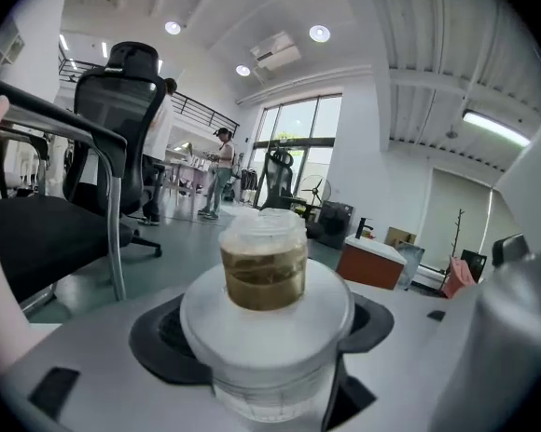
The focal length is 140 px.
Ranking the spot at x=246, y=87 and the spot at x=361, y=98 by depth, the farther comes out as the spot at x=246, y=87.
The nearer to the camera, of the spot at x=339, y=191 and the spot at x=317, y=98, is the spot at x=339, y=191.
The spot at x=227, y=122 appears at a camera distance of 5.0m.
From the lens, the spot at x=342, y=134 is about 3.0m away.
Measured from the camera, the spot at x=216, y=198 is 2.2m away.
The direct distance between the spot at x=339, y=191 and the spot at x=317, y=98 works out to 3.2m.
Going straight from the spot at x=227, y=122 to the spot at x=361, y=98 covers 4.8m.
